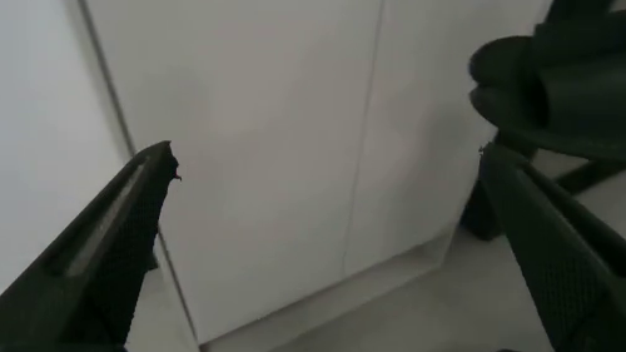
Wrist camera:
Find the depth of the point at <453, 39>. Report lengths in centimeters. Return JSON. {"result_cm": 55.7}
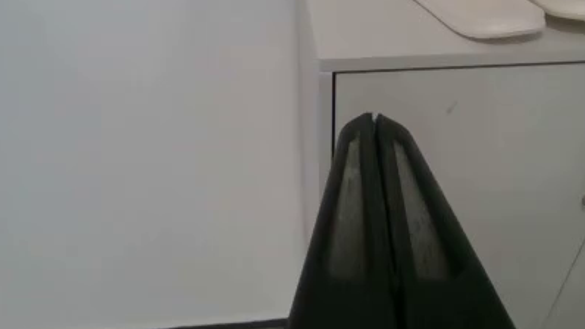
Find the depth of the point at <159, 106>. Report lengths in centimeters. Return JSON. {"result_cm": 72.1}
